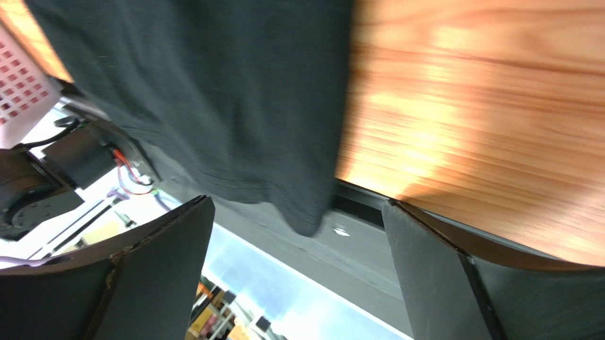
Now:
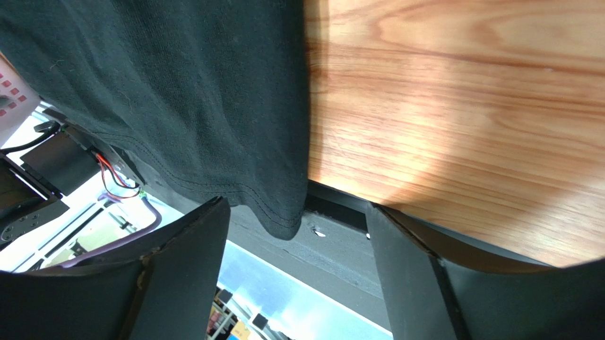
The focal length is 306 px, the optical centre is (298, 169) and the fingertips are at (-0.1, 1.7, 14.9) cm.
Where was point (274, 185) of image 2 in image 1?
[302, 182]
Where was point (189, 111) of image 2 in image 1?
[227, 108]
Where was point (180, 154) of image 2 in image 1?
[212, 150]
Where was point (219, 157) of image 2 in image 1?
[250, 154]
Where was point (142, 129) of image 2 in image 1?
[176, 125]
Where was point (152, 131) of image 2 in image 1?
[186, 127]
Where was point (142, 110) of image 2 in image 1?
[179, 106]
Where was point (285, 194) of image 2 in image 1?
[313, 191]
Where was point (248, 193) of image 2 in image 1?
[273, 191]
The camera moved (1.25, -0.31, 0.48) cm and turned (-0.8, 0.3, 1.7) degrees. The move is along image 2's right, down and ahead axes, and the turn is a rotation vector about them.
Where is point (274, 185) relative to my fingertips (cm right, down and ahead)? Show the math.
Same point in image 1: (302, 182)
Lens distortion: small
Without the rotation = (302, 182) rotated by (0.8, -0.3, -1.7) degrees = (301, 178)
Disparity in x = 301 - 274 = 27 px
Pixels from centre = 301 - 298 = 3 px
Depth = (focal length * move right - pixels from centre * move ahead) / disparity = (306 * 1.25 - 3 * 0.48) / 27 = (382.5 - 1.44) / 27 = 381.06 / 27 = 14.1 cm
Right of the camera = (x - centre x) * depth / focal length = (274 - 298) * 14.1 / 306 = -1.1 cm
Down from the camera = (y - centre y) * depth / focal length = (185 - 169) * 14.1 / 306 = 0.7 cm
Offset = (right, down, depth) - fingertips = (-1.1, 0.7, 14.1) - (-0.1, 1.7, 14.9) = (-1.0, -1.0, -0.8) cm
Between the fingers? maybe
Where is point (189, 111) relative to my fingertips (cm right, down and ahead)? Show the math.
Same point in image 1: (227, 108)
Lens distortion: small
Without the rotation = (227, 108) rotated by (0.8, -0.3, -1.7) degrees = (223, 106)
Disparity in x = 223 - 189 = 34 px
Pixels from centre = 223 - 298 = -75 px
Depth = (focal length * move right - pixels from centre * move ahead) / disparity = (306 * 1.25 - (-75) * 0.48) / 34 = (382.5 - (-36)) / 34 = 418.5 / 34 = 12.3 cm
Right of the camera = (x - centre x) * depth / focal length = (189 - 298) * 12.3 / 306 = -4.4 cm
Down from the camera = (y - centre y) * depth / focal length = (111 - 169) * 12.3 / 306 = -2.3 cm
Offset = (right, down, depth) - fingertips = (-4.4, -2.3, 12.3) - (-0.1, 1.7, 14.9) = (-4.3, -4.0, -2.6) cm
Between the fingers? no
